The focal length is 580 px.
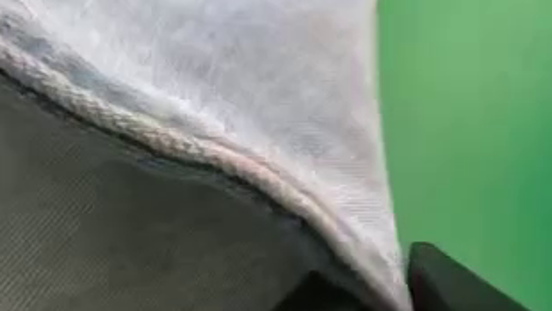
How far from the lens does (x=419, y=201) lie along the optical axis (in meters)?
0.178

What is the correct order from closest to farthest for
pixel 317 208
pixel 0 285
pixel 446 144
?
pixel 317 208
pixel 0 285
pixel 446 144

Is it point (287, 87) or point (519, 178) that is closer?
point (287, 87)

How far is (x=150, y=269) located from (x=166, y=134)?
43mm

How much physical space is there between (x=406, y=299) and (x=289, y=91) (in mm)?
39

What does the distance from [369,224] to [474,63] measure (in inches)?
5.30

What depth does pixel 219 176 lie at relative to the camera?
0.255ft

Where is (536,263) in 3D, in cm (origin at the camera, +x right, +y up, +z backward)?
(9.5, -3.9, -20.2)

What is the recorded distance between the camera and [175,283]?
11.3 centimetres

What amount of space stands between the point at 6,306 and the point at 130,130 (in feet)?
0.171

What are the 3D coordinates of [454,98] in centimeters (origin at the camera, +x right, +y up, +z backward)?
(6.0, 1.9, -19.1)

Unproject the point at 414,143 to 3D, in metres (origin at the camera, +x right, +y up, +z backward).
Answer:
(0.044, 0.004, -0.180)

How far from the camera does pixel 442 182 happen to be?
0.184m

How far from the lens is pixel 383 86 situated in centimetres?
17.7

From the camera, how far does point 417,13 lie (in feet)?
0.613

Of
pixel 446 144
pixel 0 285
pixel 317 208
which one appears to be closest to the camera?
pixel 317 208

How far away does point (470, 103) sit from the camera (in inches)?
7.65

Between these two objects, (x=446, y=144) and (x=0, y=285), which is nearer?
(x=0, y=285)

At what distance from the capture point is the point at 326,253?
0.256 feet

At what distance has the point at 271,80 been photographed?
98mm

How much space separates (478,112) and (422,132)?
0.027 meters

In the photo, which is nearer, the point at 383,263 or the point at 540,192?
the point at 383,263

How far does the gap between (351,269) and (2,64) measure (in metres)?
0.055
